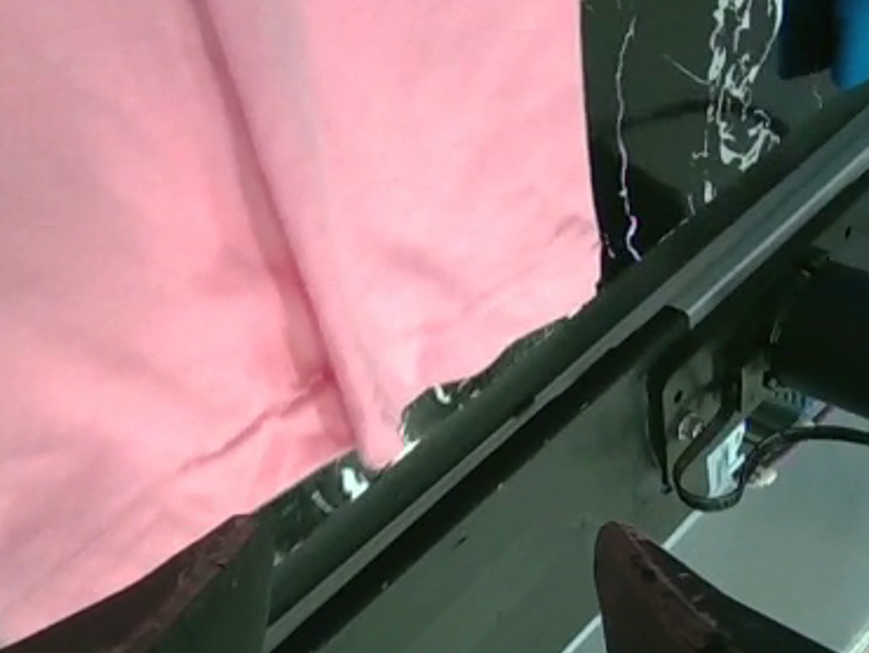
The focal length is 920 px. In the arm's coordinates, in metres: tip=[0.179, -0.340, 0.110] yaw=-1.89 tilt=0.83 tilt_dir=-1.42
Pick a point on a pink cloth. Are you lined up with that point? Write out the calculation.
Pink cloth: pixel (116, 167)
Going straight down, the gripper lands at: (138, 348)
Offset right in the picture ≈ 0.002 m
Offset up in the picture ≈ 0.041 m
Picture right, in the arm's axes = (cos(yaw), sin(yaw)) = (cos(-1.89), sin(-1.89)) = (-0.314, -0.949)
Picture up, in the arm's axes = (-sin(yaw), cos(yaw)) = (0.949, -0.314)
Move = offset right × picture right + offset up × picture up = 0.002 × (-0.314, -0.949) + 0.041 × (0.949, -0.314) = (0.038, -0.015) m
New position = tip + move = (0.179, -0.340) + (0.038, -0.015) = (0.217, -0.355) m
Distance to move = √(0.038² + (-0.015)²) = 0.041 m
Lined up (within 0.02 m)? 0.041 ≥ 0.02, so no
